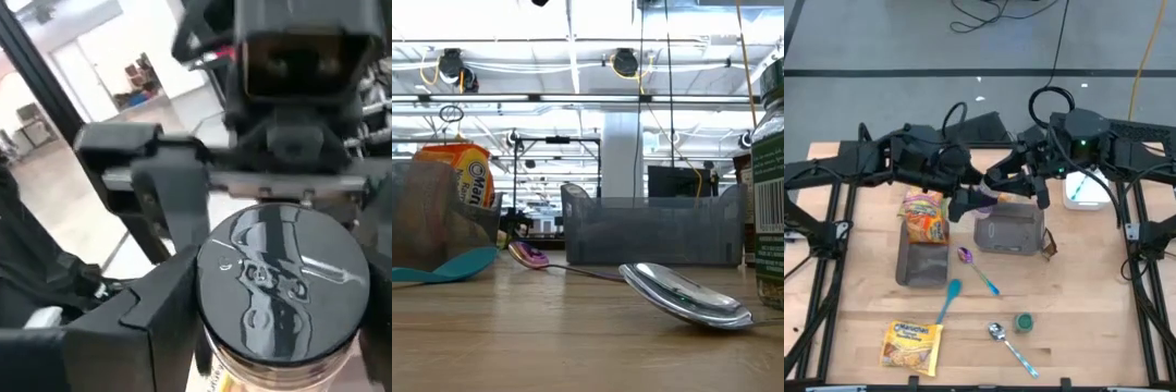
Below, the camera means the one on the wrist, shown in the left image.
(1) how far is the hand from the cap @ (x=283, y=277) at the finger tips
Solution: Roughly 0.9 inches
